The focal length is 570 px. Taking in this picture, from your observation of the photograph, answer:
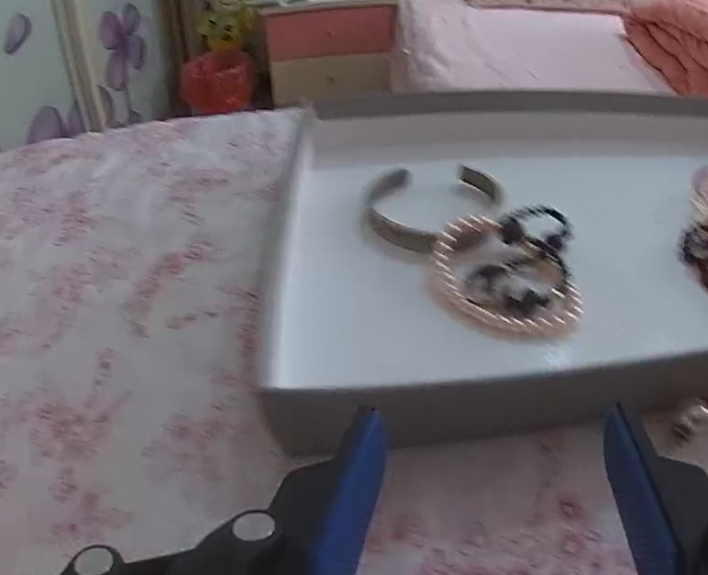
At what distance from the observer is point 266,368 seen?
0.17 meters

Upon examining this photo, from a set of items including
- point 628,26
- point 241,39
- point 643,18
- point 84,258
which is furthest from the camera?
point 241,39

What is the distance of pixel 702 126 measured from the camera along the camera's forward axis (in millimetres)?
308

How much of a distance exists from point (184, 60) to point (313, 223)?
215.9cm

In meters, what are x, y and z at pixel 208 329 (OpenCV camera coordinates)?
(-0.062, 0.017, 0.232)

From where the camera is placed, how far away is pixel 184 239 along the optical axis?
281 mm

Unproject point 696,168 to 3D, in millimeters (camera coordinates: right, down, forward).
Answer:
(203, -74, 289)

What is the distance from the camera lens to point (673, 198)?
0.27 m

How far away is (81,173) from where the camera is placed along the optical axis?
35.3cm

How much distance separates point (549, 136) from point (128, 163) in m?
0.27

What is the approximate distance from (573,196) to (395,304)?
0.12m

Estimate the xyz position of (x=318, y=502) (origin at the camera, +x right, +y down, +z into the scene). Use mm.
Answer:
(-7, 35, 88)

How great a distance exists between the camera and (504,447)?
6.94 inches

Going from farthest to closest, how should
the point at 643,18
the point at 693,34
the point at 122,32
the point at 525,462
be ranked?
the point at 122,32, the point at 643,18, the point at 693,34, the point at 525,462

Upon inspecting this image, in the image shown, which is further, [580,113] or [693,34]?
[693,34]

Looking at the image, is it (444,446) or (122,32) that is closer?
(444,446)

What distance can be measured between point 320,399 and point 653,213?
8.05 inches

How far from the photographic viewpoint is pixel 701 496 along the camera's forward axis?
0.07 meters

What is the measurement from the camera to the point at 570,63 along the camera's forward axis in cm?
121.1

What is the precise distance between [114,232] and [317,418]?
191 mm

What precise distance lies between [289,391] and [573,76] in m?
1.23

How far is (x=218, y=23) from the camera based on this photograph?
1888 millimetres

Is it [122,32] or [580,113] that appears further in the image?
[122,32]
